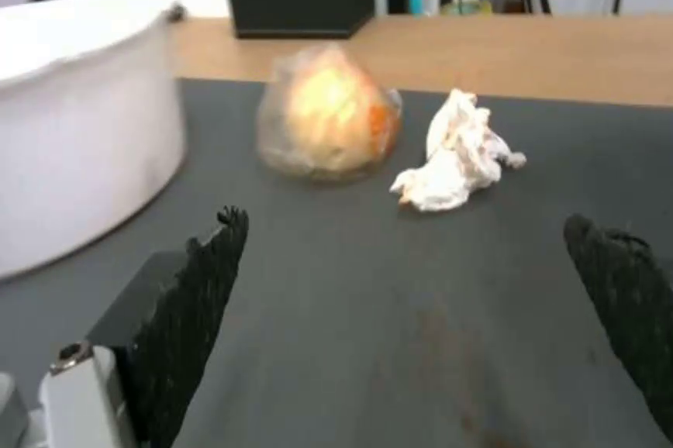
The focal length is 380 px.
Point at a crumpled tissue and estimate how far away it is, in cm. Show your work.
Pixel: (453, 155)
Opposite edges: (399, 196), (488, 127)
Size in the image = √((488 − 399)² + (196 − 127)²) = 113 px
True size ≈ 6.7 cm
Depth = focal length × true size / size in the image = 380 × 6.7 / 113 = 22.5 cm
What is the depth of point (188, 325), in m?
0.086
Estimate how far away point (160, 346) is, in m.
0.076
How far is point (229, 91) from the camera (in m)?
0.425
